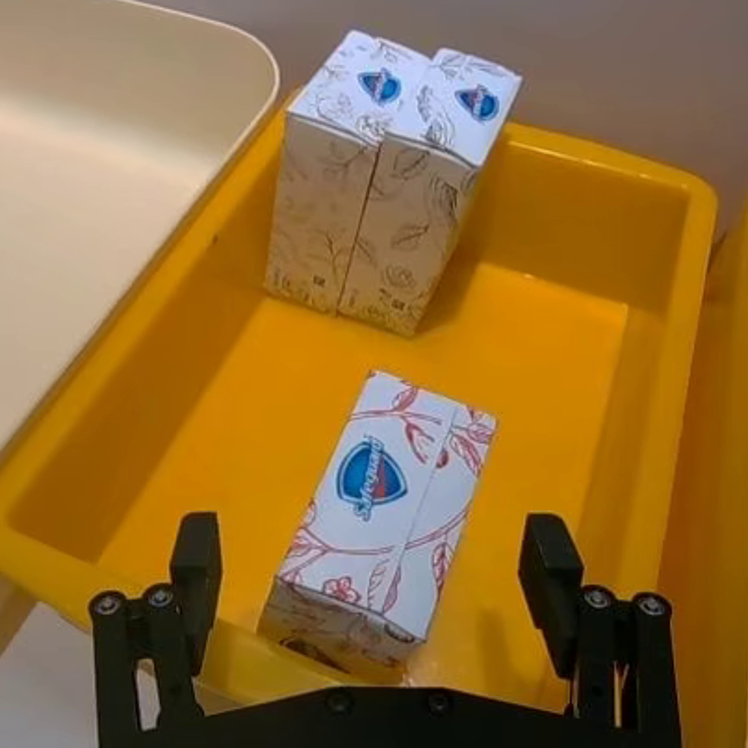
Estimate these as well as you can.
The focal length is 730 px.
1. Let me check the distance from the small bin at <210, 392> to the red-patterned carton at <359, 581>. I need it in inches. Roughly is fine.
6 inches
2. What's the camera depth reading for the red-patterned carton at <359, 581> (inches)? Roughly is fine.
6 inches
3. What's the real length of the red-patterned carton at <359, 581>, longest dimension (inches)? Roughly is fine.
3 inches
